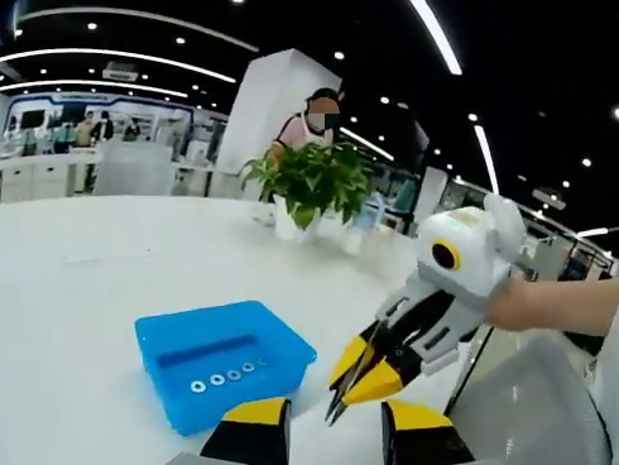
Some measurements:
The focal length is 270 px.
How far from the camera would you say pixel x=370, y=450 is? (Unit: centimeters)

About 19.6 cm

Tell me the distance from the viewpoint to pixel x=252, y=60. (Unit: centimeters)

About 331.1 cm

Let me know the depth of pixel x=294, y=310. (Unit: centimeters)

About 44.4 cm

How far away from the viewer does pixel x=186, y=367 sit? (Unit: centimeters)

About 24.8 cm

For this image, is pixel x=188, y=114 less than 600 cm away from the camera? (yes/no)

Yes

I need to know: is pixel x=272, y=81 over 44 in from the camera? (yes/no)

Yes

